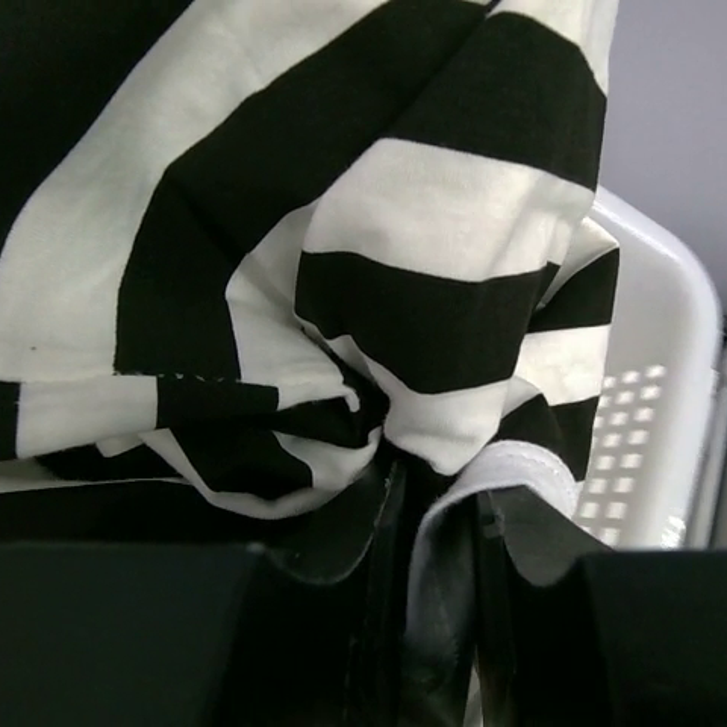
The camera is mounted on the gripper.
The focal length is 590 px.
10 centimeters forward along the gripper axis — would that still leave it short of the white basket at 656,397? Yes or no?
No.
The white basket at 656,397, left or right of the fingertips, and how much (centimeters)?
right by 8.1
